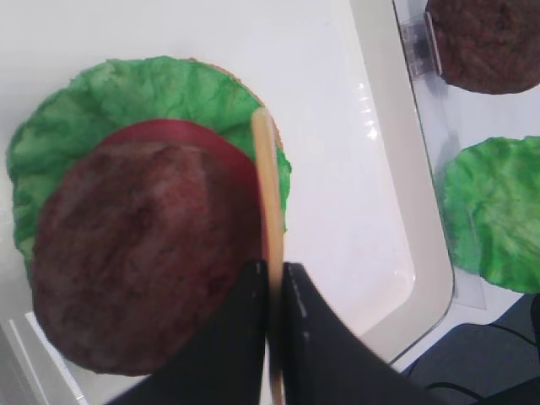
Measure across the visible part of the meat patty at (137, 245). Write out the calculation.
Actual size ≈ 8.3 cm
Edges: (55, 345), (211, 157)
Size in pixels = √((211 − 55)² + (345 − 157)²) = 244 px
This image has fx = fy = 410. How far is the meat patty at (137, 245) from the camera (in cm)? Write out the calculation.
Distance from the camera = focal length × actual size ÷ size in pixels = 410 × 8.3 ÷ 244 = 13.9 cm
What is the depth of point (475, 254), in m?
0.310
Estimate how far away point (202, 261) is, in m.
0.162
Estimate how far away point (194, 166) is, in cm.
15.6
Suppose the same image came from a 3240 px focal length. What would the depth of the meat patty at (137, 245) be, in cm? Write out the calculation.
Distance from the camera = focal length × actual size ÷ size in pixels = 3240 × 8.3 ÷ 244 = 110.2 cm
